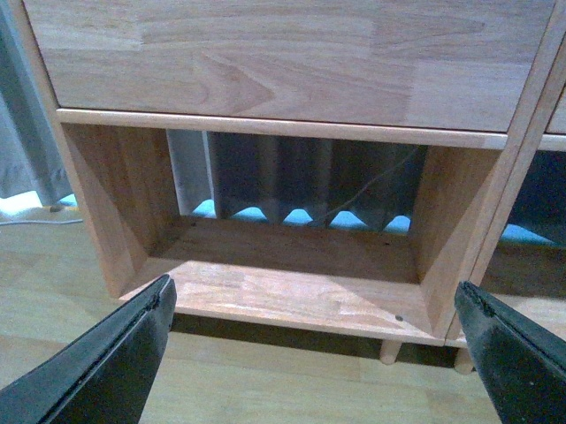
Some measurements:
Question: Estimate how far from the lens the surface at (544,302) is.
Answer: approx. 603 millimetres

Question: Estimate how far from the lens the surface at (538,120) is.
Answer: approx. 352 millimetres

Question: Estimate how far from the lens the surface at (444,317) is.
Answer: approx. 524 millimetres

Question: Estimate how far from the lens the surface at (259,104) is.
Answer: approx. 397 millimetres

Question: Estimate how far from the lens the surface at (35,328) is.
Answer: approx. 729 millimetres

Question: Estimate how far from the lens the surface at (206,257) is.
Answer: approx. 723 millimetres

